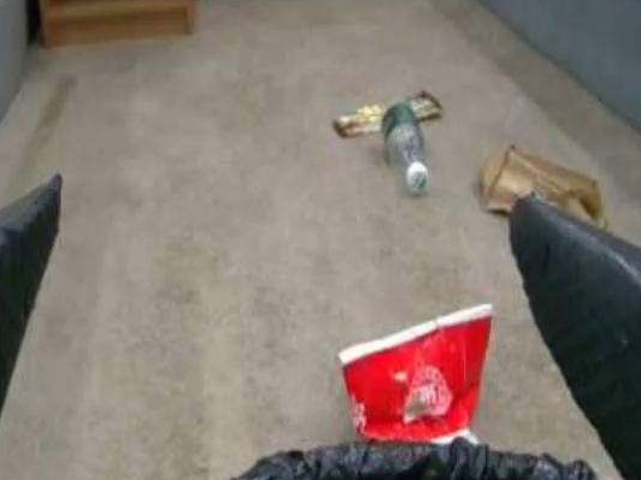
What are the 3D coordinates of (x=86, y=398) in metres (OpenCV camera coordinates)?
(-0.258, 0.132, 0.625)

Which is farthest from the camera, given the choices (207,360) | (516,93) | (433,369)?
(516,93)

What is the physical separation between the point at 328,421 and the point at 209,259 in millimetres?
280

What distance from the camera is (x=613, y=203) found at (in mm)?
948

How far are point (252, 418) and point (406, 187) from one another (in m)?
0.46

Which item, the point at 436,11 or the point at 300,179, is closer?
the point at 300,179

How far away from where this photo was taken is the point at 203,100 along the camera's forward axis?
121.6 cm

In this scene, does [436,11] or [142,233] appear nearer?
[142,233]

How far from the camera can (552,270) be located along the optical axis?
4.90 inches

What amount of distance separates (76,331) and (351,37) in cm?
100.9

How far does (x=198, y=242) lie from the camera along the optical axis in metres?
0.84

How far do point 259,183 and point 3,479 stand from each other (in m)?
0.54

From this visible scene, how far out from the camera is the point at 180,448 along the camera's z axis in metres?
0.59

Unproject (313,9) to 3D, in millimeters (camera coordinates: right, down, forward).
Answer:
(-22, -498, 1686)

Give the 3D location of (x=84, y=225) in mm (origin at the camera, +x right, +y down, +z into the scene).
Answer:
(-362, -16, 865)

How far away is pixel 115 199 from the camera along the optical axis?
0.93 meters

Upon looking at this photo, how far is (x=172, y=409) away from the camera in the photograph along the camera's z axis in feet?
2.04

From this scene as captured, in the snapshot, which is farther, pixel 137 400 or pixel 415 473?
pixel 137 400

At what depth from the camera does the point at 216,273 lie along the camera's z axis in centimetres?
79.4

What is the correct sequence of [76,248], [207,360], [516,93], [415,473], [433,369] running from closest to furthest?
[415,473] → [433,369] → [207,360] → [76,248] → [516,93]

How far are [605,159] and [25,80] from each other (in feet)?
3.94

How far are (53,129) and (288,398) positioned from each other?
741mm

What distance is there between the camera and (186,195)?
939mm
